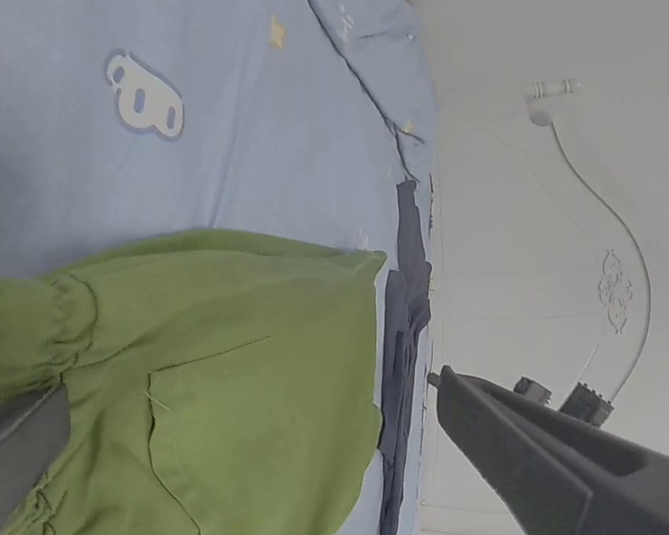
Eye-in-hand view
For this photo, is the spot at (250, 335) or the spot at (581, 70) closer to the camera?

the spot at (250, 335)

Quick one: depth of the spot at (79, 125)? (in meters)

0.131 m

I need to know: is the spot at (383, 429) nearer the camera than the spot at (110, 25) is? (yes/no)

no

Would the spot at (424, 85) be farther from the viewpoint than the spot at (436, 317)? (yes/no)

no

